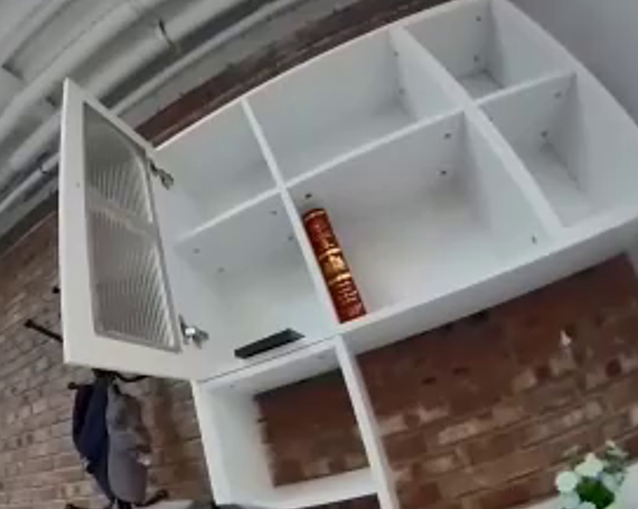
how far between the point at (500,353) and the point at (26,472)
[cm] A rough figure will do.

I'd say 176 cm.

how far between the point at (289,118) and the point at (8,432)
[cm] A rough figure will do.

I'd say 173 cm.

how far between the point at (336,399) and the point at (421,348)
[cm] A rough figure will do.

I'd say 24 cm.

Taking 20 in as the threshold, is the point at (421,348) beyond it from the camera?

yes

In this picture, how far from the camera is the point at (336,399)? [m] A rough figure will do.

The camera is 0.87 m from the point at (336,399).

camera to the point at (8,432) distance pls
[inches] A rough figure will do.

Roughly 41 in from the viewpoint.

